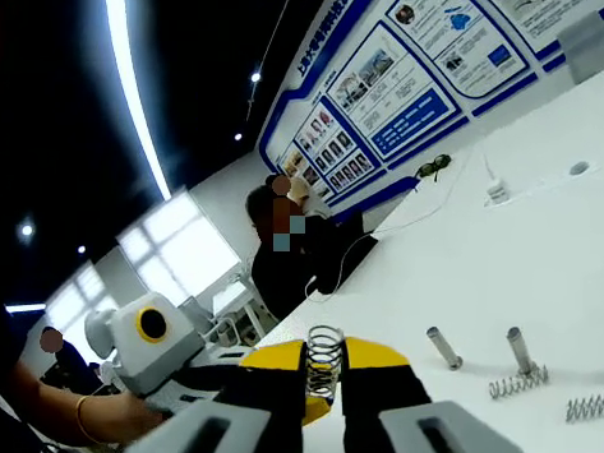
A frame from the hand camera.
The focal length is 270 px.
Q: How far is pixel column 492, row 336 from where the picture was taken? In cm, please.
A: It's 20.5 cm away.
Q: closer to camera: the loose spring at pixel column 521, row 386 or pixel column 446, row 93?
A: the loose spring at pixel column 521, row 386
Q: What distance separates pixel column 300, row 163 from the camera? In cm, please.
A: Roughly 426.0 cm.
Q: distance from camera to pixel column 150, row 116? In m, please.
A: About 2.811 m.
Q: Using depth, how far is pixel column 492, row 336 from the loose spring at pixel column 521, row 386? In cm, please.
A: Approximately 7.8 cm.
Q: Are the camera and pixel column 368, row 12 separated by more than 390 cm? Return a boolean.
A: false
